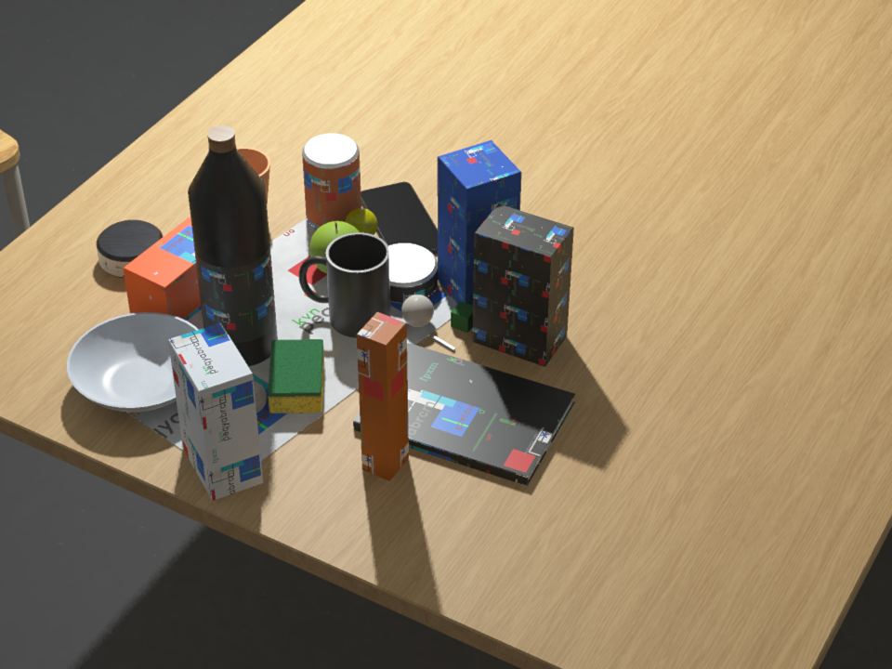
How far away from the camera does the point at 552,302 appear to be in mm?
2075

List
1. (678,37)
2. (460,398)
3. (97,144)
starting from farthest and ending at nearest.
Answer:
(97,144) > (678,37) > (460,398)

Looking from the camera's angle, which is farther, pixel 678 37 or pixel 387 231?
pixel 678 37

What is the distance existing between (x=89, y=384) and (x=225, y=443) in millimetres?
254

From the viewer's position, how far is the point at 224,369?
6.156 ft

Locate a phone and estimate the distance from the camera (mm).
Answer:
[400, 216], 2340 mm

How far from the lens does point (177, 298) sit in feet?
7.061

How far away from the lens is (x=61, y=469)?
2982 millimetres

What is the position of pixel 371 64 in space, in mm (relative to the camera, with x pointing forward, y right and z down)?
(2629, -111, -401)

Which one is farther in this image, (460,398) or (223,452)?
(460,398)

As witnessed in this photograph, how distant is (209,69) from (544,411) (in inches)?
81.52

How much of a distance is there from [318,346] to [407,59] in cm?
68.7

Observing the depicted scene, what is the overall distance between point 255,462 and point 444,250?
0.405 meters

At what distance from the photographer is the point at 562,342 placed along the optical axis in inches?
85.16

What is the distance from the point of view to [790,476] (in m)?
1.995

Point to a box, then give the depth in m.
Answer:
(521, 284), 2.065 m

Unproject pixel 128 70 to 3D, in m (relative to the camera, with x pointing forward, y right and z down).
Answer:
(3.900, -0.700, -0.583)

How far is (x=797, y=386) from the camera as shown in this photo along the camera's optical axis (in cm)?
210.6

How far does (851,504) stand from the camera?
196.3 centimetres
